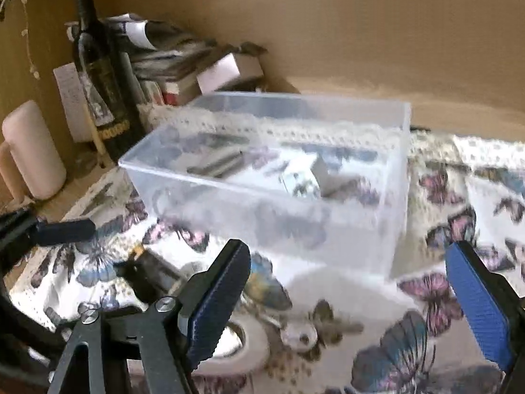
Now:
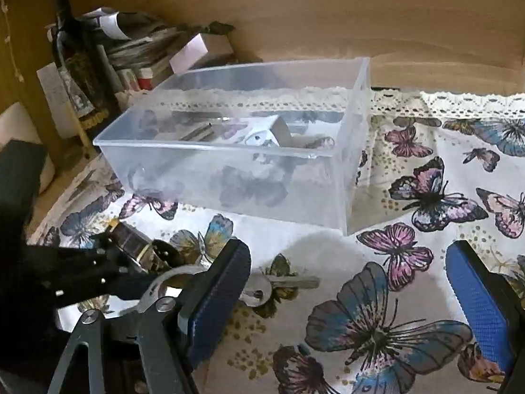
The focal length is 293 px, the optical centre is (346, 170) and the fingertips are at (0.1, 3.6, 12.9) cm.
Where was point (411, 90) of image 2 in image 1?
[443, 133]
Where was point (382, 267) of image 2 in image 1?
[421, 315]
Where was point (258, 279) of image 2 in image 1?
[302, 324]
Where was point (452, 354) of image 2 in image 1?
out of view
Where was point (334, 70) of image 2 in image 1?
[373, 111]
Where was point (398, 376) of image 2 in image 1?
out of view
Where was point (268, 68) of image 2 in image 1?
[302, 100]
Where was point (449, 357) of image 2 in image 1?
out of view
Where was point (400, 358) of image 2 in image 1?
out of view
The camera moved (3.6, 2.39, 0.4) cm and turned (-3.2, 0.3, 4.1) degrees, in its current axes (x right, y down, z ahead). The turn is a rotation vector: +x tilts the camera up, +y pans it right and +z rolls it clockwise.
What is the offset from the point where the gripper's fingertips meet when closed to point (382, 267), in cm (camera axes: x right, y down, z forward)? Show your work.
In image 1: (421, 315)
Lens distortion: too large to triangulate
Depth ≈ 19.0 cm
Right of the camera ≈ 2.4 cm
Down from the camera ≈ 6.6 cm
From the fingertips = (right, down, depth) - fingertips = (2.4, 6.6, 19.0) - (0.1, 3.6, 12.9) = (2.3, 3.0, 6.1) cm
Between the fingers? no
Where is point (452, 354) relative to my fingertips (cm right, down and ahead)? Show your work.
In image 1: out of view, so can't triangulate
Depth ≈ 13.2 cm
Right of the camera ≈ 5.9 cm
Down from the camera ≈ 10.2 cm
From the fingertips = (right, down, depth) - fingertips = (5.9, 10.2, 13.2) - (0.1, 3.6, 12.9) = (5.8, 6.6, 0.3) cm
Between the fingers? no
